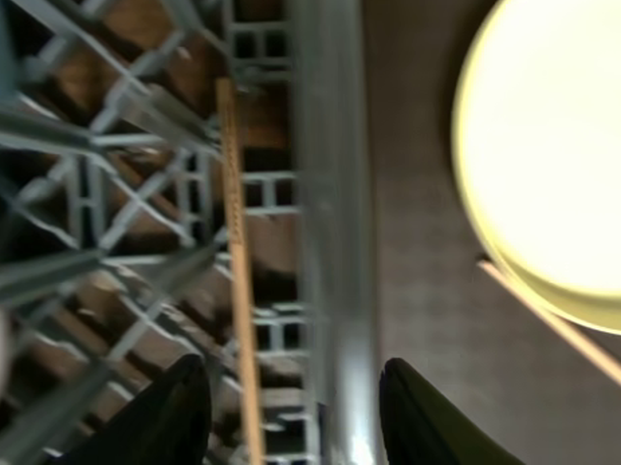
Q: How far the fingers are from the yellow plate at <588, 102>, in mm?
A: 206 mm
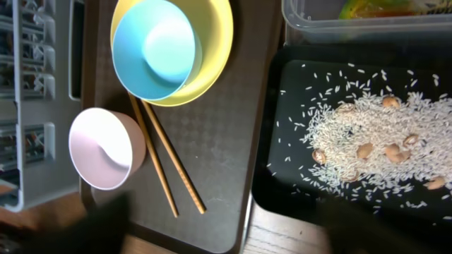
Q: How far the fingers are from the black tray at <287, 197>, in mm?
A: 220 mm
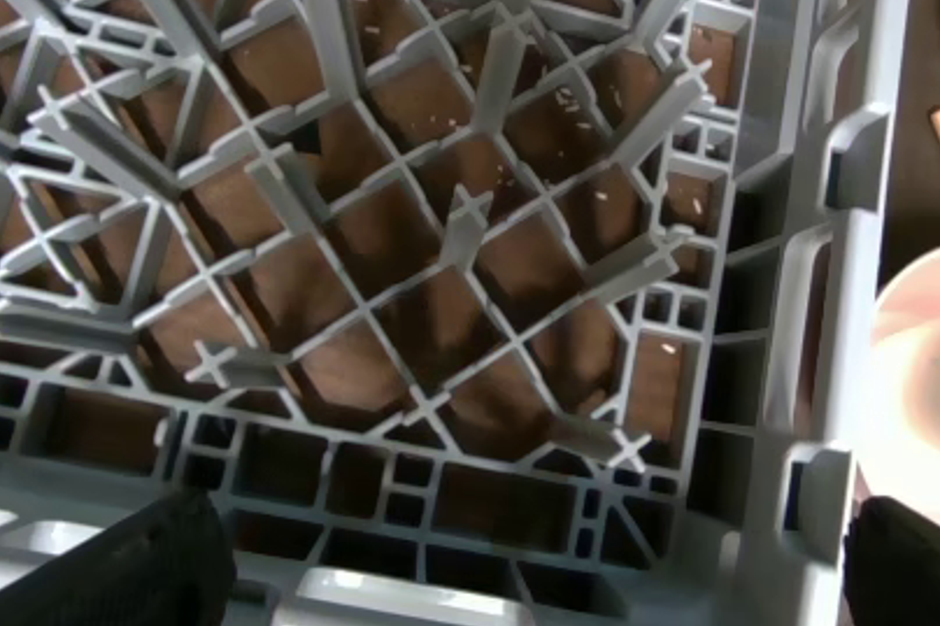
Q: How far the fingers are from the grey rack at <43, 378>, in mm?
A: 220 mm
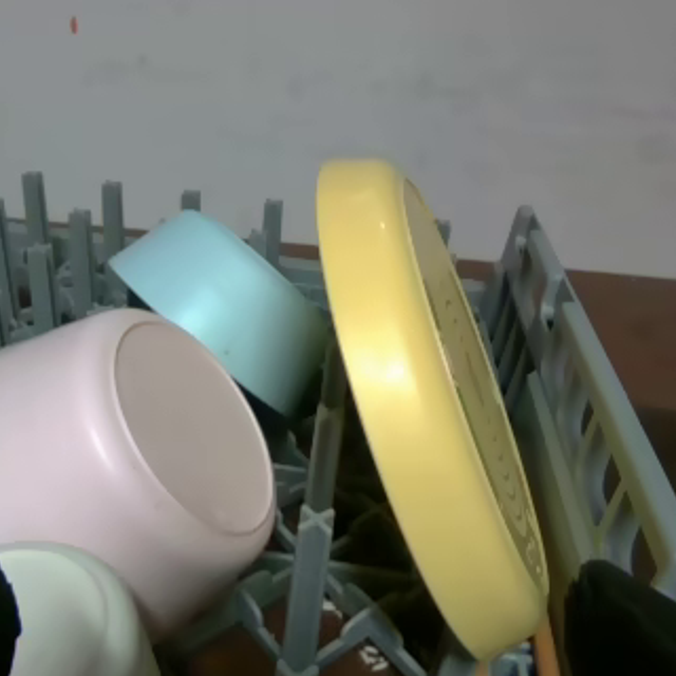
Q: How far the fingers are from the blue bowl at <189, 267>, in mm?
A: 223 mm
